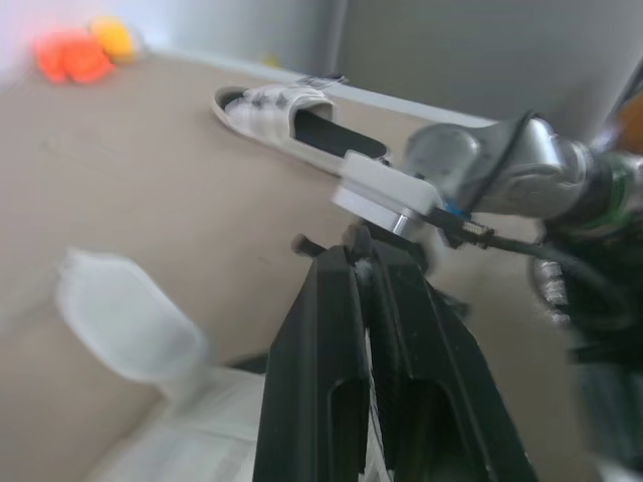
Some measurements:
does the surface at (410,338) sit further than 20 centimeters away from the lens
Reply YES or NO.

NO

